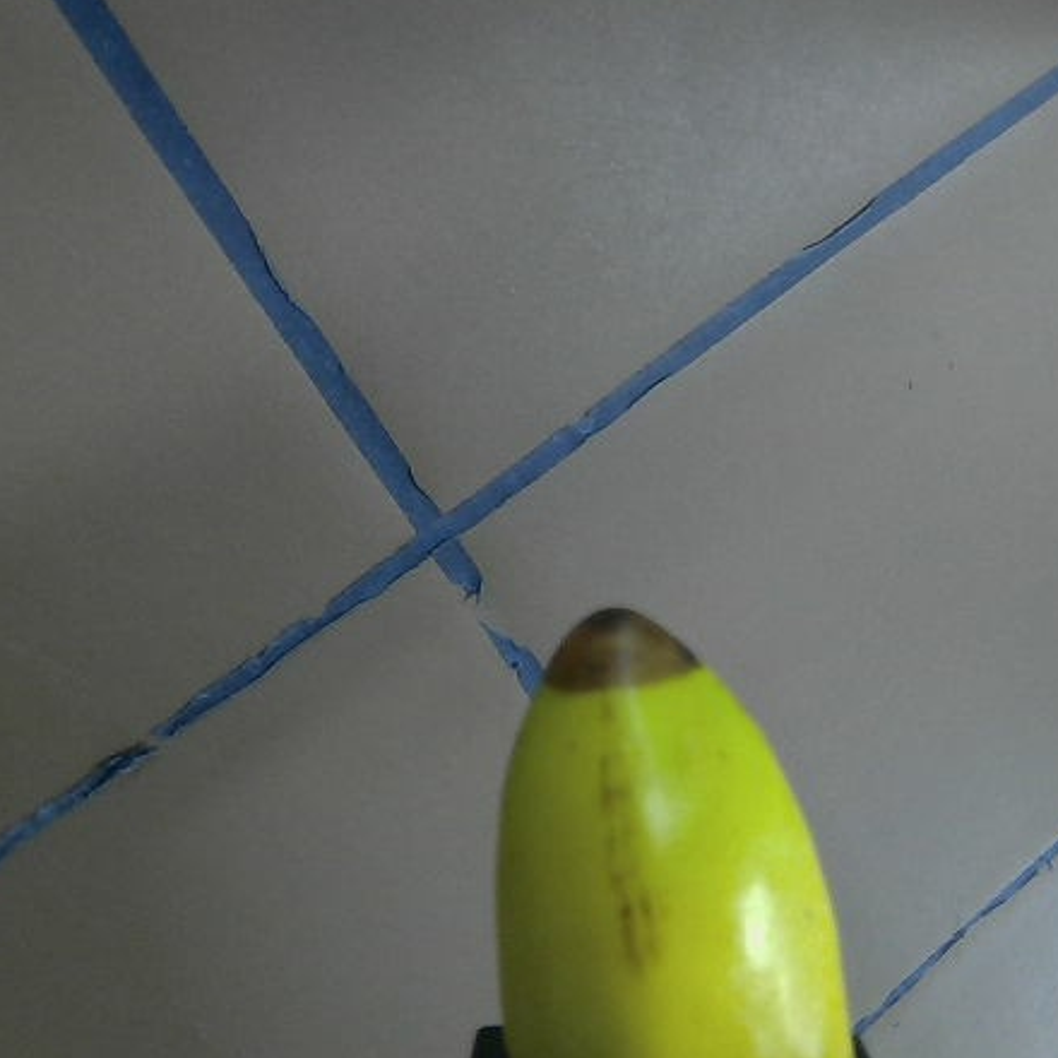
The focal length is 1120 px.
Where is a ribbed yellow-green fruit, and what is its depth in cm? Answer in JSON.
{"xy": [664, 905], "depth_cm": 15.7}
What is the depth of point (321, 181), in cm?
30.7
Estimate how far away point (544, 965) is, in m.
0.16
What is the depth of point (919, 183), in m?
0.41
